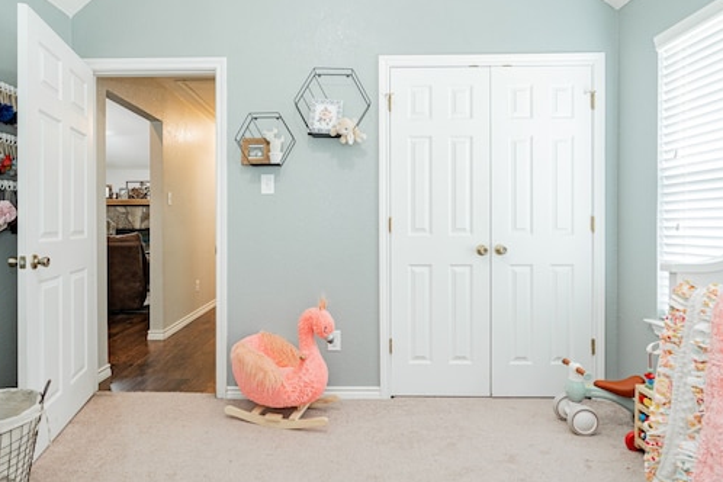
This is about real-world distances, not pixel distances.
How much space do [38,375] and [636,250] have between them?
307 centimetres

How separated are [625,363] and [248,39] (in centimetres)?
288

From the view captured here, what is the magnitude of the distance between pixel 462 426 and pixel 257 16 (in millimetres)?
2529

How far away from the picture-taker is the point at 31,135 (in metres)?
1.90

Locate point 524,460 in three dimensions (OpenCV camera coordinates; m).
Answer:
(0.70, 0.95, 2.13)

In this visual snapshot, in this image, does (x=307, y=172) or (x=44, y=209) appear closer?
(x=44, y=209)

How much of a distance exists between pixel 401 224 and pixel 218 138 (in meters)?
1.19

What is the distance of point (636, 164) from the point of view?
2683 millimetres

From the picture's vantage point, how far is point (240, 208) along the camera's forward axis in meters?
2.72

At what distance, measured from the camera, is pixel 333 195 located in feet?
9.01

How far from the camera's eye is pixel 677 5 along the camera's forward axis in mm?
2350

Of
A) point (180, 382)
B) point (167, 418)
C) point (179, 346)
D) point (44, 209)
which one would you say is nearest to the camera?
point (44, 209)

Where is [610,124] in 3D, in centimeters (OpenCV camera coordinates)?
(145, -69, 282)

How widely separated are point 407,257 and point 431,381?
0.75 meters

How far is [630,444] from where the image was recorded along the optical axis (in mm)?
2269

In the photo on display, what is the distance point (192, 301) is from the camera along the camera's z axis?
500 centimetres

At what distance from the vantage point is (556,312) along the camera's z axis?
9.38 ft

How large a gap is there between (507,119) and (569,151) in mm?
415

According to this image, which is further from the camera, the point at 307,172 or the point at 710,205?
the point at 307,172

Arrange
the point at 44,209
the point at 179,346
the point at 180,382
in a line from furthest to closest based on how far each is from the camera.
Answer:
1. the point at 179,346
2. the point at 180,382
3. the point at 44,209

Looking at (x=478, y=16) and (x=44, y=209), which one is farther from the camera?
(x=478, y=16)

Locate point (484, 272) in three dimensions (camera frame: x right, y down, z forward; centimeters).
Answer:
(71, 18, 281)

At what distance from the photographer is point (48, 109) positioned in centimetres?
207
